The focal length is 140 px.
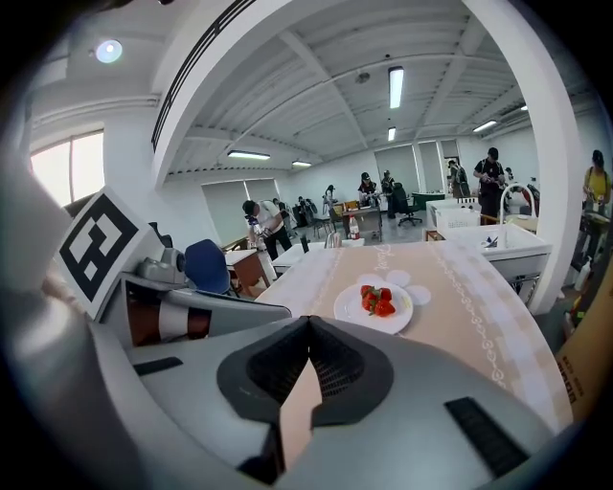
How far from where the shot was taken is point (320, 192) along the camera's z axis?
5.04 meters

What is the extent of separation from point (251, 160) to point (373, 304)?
4.64m

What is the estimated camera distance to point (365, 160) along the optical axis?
4487mm

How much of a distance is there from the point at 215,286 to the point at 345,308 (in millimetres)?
1289

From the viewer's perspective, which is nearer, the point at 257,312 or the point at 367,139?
the point at 257,312

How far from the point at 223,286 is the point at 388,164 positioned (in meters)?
5.83

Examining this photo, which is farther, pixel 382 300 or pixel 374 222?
pixel 374 222

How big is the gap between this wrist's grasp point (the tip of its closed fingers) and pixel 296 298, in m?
0.27

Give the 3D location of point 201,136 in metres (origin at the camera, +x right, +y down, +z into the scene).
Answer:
(-1.735, -1.757, 1.669)

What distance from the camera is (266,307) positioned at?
0.361 ft

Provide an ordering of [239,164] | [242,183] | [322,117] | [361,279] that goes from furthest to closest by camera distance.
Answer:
[242,183]
[239,164]
[322,117]
[361,279]

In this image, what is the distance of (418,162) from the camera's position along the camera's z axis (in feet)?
13.22

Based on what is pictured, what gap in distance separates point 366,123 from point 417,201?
2.77 m

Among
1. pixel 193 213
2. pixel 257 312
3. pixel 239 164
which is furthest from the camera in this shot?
pixel 239 164

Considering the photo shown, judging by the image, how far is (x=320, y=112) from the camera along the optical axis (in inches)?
89.82

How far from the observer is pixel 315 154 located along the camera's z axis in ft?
15.03

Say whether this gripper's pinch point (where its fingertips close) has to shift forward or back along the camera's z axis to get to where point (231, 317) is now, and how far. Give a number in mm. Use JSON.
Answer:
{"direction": "back", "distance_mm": 22}

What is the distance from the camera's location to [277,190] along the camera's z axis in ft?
16.66

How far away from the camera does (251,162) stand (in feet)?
12.54

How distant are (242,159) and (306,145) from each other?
1.90 metres

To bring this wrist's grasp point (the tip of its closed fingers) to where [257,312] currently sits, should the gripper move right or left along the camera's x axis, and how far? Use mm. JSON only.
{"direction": "left", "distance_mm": 33}

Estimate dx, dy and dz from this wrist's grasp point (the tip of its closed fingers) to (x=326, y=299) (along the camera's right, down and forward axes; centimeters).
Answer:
(4.7, 7.6, 22.8)

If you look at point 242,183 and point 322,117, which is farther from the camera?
point 242,183

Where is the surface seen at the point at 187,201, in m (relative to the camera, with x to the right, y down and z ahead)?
(-3.108, -1.119, 2.948)

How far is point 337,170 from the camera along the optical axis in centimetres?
476.8

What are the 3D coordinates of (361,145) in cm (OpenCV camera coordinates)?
(182.3, -349.0, 432.1)

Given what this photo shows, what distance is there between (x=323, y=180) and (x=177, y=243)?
484.9 centimetres
